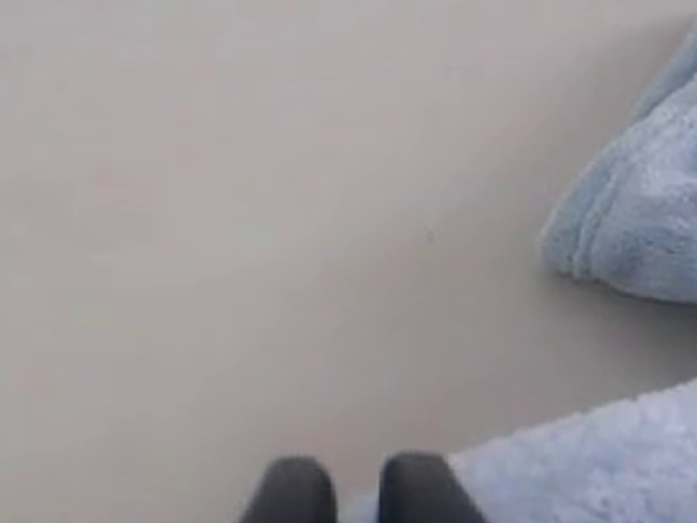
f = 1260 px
What's the range from the camera to the spot at (x=639, y=319)? [cm] Answer in JSON.
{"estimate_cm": 46.4}
Estimate depth: the spot at (x=301, y=221). [cm] Answer in JSON.
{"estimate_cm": 49.1}
Distance of the spot at (x=493, y=242) from camera < 70 cm? Answer in JSON.
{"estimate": true}
Judging from the image, how far is the spot at (x=221, y=434) from the spot at (x=621, y=365)? [cm] Answer in JSON.
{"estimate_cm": 14.5}
Length of the straight line joining the spot at (x=21, y=283) and the spot at (x=137, y=496)? [cm] Answer in JSON.
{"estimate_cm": 10.0}
the depth at the spot at (x=221, y=434)? [cm] Answer in JSON.
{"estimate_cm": 44.3}
